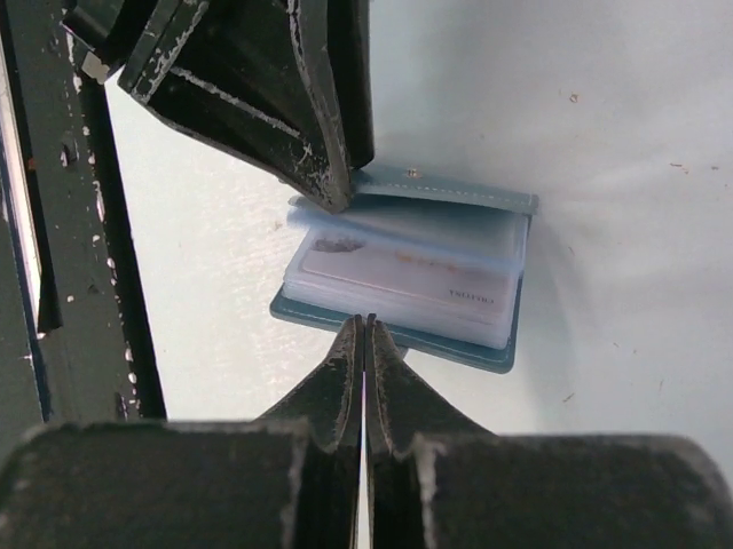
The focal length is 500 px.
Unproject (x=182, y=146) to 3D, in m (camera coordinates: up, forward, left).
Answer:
(0.072, 0.279, 0.104)

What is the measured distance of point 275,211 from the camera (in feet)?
0.873

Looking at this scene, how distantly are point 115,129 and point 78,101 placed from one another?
0.100ft

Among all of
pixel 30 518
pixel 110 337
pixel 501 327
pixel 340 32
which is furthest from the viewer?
pixel 110 337

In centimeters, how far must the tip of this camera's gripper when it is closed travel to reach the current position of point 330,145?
6.6

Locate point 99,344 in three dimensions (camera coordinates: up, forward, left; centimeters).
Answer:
(-4.0, 28.2, 15.3)

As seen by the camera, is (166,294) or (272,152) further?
(166,294)

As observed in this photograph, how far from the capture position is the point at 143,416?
0.274 metres

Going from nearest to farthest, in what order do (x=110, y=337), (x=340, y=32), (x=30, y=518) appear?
(x=30, y=518) < (x=340, y=32) < (x=110, y=337)

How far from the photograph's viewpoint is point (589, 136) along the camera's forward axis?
235 mm

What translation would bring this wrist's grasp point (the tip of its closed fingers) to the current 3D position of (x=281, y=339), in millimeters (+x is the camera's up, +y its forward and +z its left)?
(-17, 113, 45)

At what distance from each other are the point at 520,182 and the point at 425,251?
0.074 metres

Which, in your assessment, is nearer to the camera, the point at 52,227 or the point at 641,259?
the point at 641,259

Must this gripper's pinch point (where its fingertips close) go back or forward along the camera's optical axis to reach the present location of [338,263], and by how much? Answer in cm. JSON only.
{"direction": "forward", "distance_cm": 5.3}

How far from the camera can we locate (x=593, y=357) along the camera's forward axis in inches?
9.08

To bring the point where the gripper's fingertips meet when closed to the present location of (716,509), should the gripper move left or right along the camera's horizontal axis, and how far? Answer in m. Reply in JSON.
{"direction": "right", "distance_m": 0.022}

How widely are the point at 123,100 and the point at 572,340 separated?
0.922 feet

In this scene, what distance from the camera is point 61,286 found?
0.289 m

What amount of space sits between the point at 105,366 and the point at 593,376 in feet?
0.852

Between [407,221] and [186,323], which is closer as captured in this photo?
[407,221]

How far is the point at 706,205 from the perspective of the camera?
0.735ft

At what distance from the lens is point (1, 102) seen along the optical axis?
0.991ft

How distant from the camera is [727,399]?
0.219 metres

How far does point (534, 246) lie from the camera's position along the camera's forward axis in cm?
23.8

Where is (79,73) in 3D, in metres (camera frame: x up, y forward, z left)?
(0.121, 0.295, 0.172)

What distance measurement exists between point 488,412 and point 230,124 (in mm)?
174

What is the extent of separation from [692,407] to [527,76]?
0.174 m
